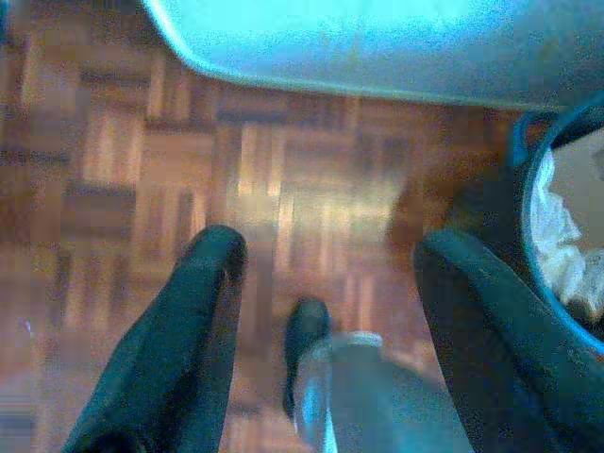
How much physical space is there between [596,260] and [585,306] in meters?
0.07

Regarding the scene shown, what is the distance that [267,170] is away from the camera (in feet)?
2.10

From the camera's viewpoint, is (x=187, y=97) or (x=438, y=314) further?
(x=187, y=97)

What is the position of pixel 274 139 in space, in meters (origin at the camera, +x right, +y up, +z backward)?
(-0.052, 0.149, -0.646)

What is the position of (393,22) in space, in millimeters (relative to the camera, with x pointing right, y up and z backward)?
(106, 246, -451)

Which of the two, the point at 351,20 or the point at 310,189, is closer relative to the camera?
the point at 351,20

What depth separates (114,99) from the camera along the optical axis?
2.067 feet

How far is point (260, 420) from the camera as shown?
613 mm

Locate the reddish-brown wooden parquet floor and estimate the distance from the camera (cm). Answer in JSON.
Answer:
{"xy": [282, 190], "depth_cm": 64.4}

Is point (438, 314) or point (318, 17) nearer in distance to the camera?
point (438, 314)

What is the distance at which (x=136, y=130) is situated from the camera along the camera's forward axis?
2.059 feet

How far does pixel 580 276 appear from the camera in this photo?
1.616 feet

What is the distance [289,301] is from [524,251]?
36.6 cm

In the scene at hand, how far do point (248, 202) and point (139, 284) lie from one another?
0.22 m

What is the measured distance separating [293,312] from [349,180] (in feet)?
0.80

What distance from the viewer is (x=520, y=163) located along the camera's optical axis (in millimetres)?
435

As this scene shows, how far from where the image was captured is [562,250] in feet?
1.65

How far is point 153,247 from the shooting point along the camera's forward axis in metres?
0.61
